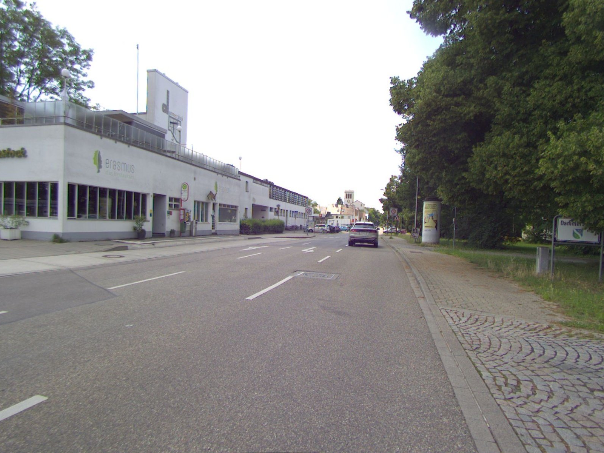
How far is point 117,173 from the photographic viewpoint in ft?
62.1

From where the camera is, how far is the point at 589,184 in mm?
10861

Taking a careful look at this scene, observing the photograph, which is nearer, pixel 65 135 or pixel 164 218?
pixel 65 135

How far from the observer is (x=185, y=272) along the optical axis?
9.11 metres

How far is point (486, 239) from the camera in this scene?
91.7ft

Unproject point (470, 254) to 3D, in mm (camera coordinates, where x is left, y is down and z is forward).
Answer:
(-6717, 1080, 15315)

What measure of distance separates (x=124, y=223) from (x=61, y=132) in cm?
555

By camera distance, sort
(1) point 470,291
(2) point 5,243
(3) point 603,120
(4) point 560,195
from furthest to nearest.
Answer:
(2) point 5,243 > (4) point 560,195 > (3) point 603,120 > (1) point 470,291

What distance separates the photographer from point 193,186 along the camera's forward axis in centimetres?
2674

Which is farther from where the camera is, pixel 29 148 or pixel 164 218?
pixel 164 218

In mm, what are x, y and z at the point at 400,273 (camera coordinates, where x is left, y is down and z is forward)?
(-2752, 1261, 10634)

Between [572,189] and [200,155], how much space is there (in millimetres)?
23794

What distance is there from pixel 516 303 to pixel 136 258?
11332 millimetres

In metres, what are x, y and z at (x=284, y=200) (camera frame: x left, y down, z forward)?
(3.48, -4.76, 70.75)

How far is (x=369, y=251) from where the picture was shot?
1746 centimetres

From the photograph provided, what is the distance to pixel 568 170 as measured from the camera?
30.4 feet

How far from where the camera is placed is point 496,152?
37.8 ft

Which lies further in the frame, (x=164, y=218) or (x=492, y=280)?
(x=164, y=218)

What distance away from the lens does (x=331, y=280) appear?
884cm

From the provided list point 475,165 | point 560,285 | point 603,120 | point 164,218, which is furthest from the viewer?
point 164,218

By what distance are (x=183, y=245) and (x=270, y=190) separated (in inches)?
1755

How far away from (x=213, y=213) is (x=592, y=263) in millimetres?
24591

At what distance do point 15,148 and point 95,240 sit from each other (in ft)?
17.1
